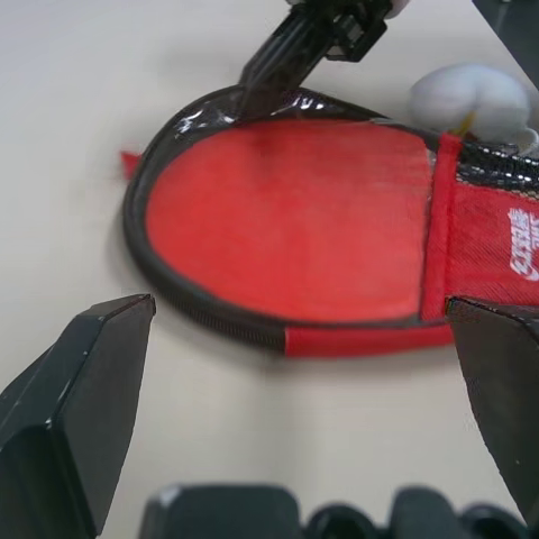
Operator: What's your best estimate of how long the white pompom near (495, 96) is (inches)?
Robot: About 2.9 in.
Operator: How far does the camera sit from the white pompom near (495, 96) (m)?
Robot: About 0.261 m.
